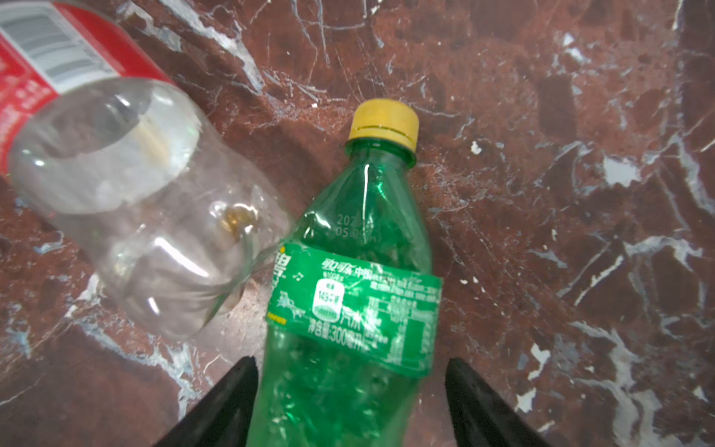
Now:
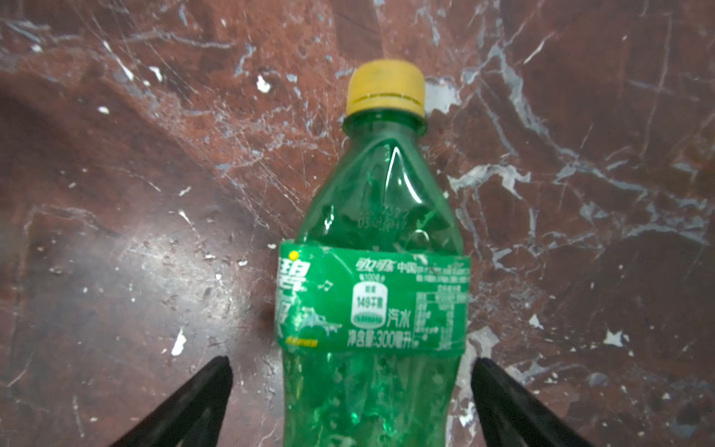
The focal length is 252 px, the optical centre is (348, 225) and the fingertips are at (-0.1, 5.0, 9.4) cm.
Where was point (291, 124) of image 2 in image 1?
[494, 182]
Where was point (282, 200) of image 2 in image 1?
[478, 244]
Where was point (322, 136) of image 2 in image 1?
[518, 194]
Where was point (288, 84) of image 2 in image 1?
[495, 149]
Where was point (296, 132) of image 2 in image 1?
[497, 188]
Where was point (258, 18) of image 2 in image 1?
[479, 97]
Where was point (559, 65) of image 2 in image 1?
out of view
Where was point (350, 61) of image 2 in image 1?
[549, 136]
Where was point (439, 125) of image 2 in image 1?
[620, 197]
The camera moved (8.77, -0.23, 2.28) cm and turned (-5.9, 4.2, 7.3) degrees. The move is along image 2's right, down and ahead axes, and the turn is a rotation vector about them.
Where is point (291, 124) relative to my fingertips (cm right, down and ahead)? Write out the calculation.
Same point in image 1: (494, 182)
Lens distortion: small
Without the rotation = (494, 182) rotated by (5.9, -4.2, -7.3) degrees = (466, 140)
Parallax in x = 466 - 291 = 175 px
Pixels from centre = 466 - 348 = 118 px
Depth = (focal length * move right - pixels from centre * move ahead) / parallax = (252 * 8.77 - 118 * 2.28) / 175 = (2210.04 - 269.04) / 175 = 1941 / 175 = 11.1 cm
Right of the camera ~ -2.5 cm
Down from the camera ~ -4.1 cm
Offset = (right, down, depth) - fingertips = (-2.5, -4.1, 11.1) - (-0.1, 5.0, 9.4) = (-2.4, -9.1, 1.7) cm
Between the fingers? no
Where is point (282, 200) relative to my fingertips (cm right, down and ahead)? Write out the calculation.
Same point in image 1: (478, 244)
Lens distortion: small
Without the rotation = (478, 244) rotated by (5.9, -4.2, -7.3) degrees = (455, 203)
Parallax in x = 455 - 282 = 173 px
Pixels from centre = 455 - 348 = 107 px
Depth = (focal length * move right - pixels from centre * move ahead) / parallax = (252 * 8.77 - 107 * 2.28) / 173 = (2210.04 - 243.96) / 173 = 1966.08 / 173 = 11.4 cm
Right of the camera = (x - centre x) * depth / focal length = (282 - 348) * 11.4 / 252 = -3.0 cm
Down from the camera = (y - centre y) * depth / focal length = (200 - 225) * 11.4 / 252 = -1.1 cm
Offset = (right, down, depth) - fingertips = (-3.0, -1.1, 11.4) - (-0.1, 5.0, 9.4) = (-2.9, -6.1, 2.0) cm
Between the fingers? no
